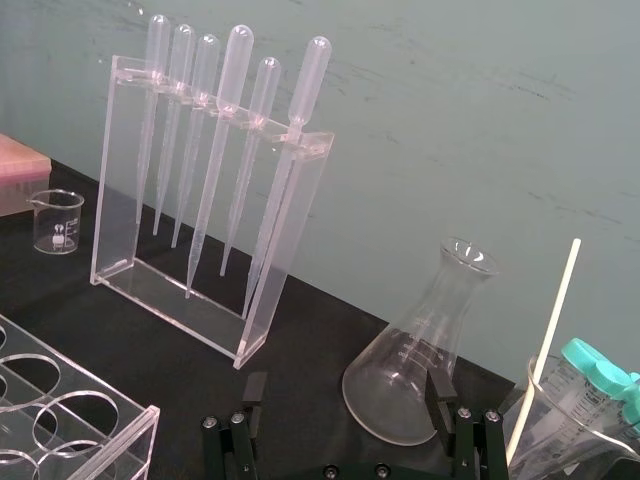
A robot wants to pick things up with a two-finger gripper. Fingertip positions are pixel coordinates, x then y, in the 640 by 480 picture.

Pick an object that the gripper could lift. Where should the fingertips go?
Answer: [[13, 225], [94, 228]]

